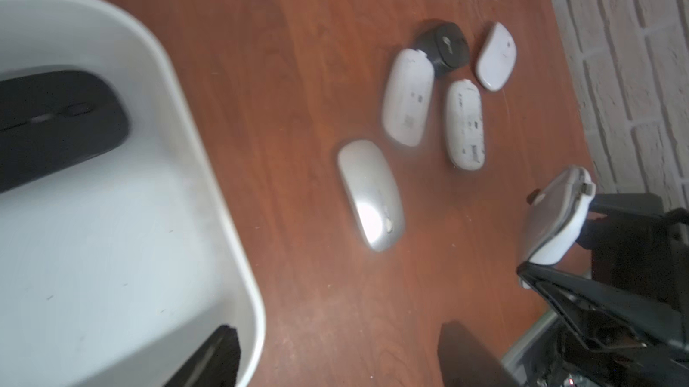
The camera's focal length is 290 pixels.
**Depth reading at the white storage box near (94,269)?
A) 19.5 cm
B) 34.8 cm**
A

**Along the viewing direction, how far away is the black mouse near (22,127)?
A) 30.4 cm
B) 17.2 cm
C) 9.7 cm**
B

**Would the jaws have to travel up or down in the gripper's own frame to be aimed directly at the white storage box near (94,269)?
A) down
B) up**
A

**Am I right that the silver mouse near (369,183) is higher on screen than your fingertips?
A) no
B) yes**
B

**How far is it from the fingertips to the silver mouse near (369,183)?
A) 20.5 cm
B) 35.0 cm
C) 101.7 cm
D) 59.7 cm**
A

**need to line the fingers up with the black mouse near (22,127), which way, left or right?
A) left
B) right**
A

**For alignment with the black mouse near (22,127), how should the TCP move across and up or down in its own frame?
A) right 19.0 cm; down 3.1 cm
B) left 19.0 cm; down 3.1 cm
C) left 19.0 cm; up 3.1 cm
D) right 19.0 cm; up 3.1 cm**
C

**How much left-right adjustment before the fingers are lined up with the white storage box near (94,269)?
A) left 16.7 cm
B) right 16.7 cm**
A

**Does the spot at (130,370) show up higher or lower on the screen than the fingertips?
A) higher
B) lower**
B

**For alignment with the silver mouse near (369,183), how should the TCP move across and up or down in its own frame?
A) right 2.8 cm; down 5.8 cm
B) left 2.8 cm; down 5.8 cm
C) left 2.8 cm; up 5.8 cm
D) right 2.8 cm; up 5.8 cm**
A

